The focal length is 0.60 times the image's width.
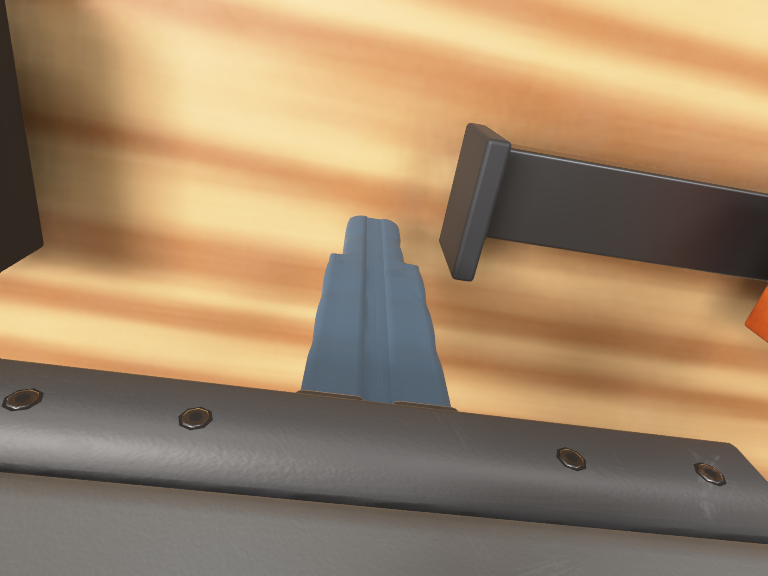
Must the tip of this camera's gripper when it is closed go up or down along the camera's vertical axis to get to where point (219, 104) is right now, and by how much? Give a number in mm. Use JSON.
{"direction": "up", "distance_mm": 70}

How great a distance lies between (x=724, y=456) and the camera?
0.083m

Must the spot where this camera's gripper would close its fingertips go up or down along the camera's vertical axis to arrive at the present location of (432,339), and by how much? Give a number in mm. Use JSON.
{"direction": "down", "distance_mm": 33}

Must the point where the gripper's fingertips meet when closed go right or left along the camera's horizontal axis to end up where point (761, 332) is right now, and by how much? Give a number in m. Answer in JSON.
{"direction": "right", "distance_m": 0.184}

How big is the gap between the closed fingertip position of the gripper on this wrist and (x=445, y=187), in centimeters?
6.9

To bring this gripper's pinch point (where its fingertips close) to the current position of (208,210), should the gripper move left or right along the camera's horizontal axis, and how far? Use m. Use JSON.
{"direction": "left", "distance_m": 0.088}

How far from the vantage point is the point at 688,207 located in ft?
0.767

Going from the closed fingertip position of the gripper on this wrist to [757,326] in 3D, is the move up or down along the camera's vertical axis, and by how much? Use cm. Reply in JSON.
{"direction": "down", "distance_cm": 3.8}

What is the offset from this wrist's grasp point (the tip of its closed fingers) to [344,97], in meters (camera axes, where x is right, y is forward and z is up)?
(-0.013, 0.024, 0.074)

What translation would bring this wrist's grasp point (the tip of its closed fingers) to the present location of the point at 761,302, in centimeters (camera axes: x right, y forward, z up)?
(18.6, 1.8, -2.6)

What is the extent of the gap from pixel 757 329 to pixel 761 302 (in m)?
0.013

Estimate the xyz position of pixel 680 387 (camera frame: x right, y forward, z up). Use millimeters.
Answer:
(201, 320, -67)

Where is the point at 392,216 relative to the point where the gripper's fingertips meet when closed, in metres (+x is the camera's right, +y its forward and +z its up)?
(0.011, 0.052, 0.020)

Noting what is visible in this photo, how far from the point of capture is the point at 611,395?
322 millimetres

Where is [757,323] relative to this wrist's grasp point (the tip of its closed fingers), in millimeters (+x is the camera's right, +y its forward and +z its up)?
(185, 19, -36)

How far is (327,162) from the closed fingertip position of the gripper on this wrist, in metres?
0.064

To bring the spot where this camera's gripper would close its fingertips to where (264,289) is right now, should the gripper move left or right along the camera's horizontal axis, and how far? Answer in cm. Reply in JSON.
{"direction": "left", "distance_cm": 6.4}

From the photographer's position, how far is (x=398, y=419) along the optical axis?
77mm
